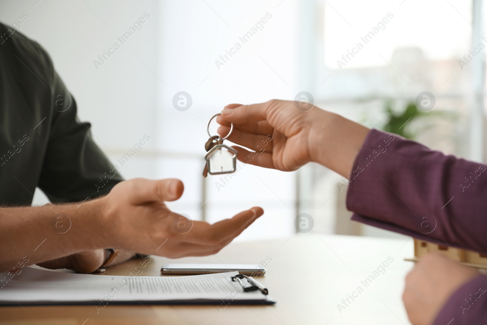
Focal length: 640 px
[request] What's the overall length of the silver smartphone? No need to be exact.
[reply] Approx. 14 cm
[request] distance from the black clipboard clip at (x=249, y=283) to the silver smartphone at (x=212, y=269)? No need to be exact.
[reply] Approx. 12 cm
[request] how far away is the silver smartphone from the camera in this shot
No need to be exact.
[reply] Approx. 86 cm
